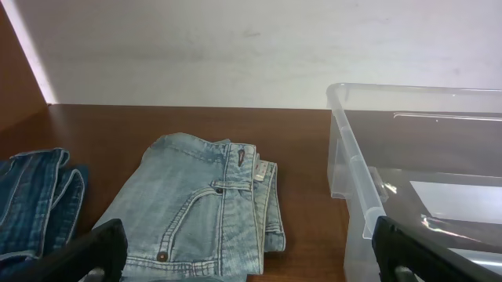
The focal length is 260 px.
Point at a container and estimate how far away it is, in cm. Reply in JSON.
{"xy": [416, 157], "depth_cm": 38.5}
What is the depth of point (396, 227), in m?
0.08
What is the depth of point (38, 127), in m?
0.55
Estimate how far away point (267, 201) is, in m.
0.32
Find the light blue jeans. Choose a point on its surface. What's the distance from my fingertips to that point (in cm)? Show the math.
Where the fingertips would meet: at (249, 231), depth: about 9.5 cm
Light blue jeans: at (198, 212), depth: about 28.8 cm
Ahead = object depth - fingertip depth = 28.8 - 9.5 = 19.3 cm
Right of the fingertips: about -6.0 cm
Down from the fingertips: about 4.6 cm
Total distance = sqrt(ahead^2 + right^2 + down^2) = sqrt(19.3^2 + (-6.0)^2 + 4.6^2) = 20.7 cm
